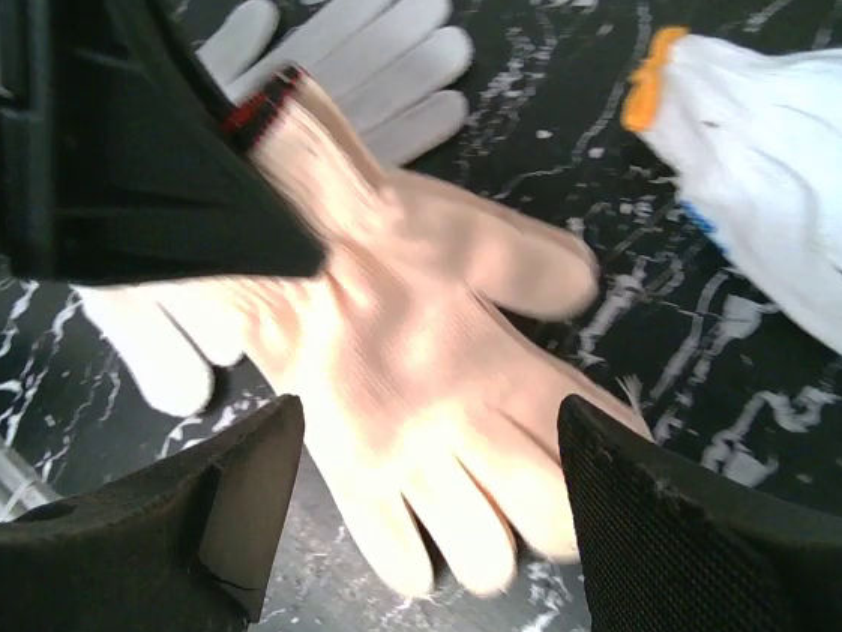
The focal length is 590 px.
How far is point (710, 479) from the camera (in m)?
0.090
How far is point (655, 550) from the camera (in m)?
0.084
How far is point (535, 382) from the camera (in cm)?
23.3
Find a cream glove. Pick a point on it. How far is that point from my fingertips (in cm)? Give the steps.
Where the fingertips would meet: at (431, 408), depth: about 14.9 cm
Cream glove: at (431, 403), depth: about 23.0 cm
Forward = object depth - fingertip depth = 23.0 - 14.9 = 8.1 cm
Right of the fingertips: about -0.1 cm
Down from the fingertips: about 0.9 cm
Straight-line distance = sqrt(forward^2 + right^2 + down^2) = sqrt(8.1^2 + (-0.1)^2 + 0.9^2) = 8.2 cm
